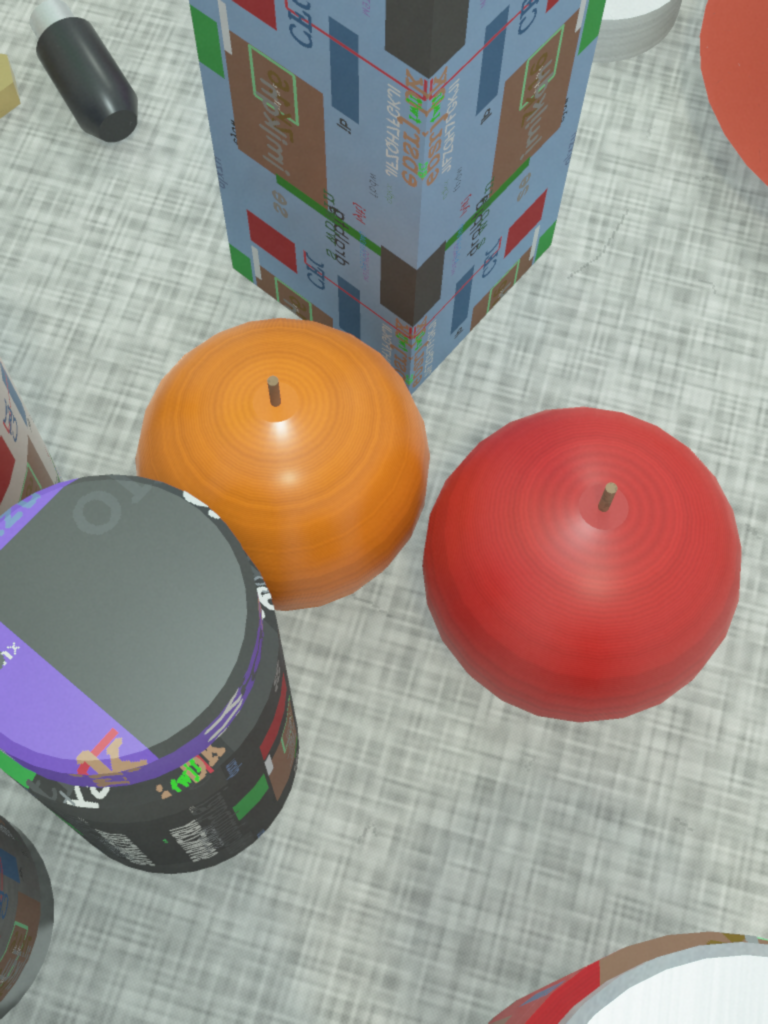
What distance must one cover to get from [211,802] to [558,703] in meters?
0.085

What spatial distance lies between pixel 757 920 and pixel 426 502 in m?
0.137

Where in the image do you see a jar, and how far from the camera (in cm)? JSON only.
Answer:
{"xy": [142, 673], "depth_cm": 23.1}

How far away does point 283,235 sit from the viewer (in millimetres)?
354

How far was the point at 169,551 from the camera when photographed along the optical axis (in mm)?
240

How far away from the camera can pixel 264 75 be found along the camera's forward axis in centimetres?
29.8

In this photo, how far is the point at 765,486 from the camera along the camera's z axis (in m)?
0.370

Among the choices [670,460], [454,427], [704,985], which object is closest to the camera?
[704,985]

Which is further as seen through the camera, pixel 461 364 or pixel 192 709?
pixel 461 364

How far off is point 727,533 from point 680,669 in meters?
0.033

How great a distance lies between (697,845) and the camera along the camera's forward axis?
33.1cm

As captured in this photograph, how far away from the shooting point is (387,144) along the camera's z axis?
28.5 centimetres

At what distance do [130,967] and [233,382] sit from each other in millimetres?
142

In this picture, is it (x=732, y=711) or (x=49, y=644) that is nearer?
(x=49, y=644)

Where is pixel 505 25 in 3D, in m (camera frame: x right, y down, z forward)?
(0.025, -0.099, 0.271)

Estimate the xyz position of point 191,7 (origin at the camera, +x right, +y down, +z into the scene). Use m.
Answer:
(-0.043, -0.113, 0.298)

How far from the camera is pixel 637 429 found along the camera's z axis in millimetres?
306

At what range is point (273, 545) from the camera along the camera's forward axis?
30.3 cm
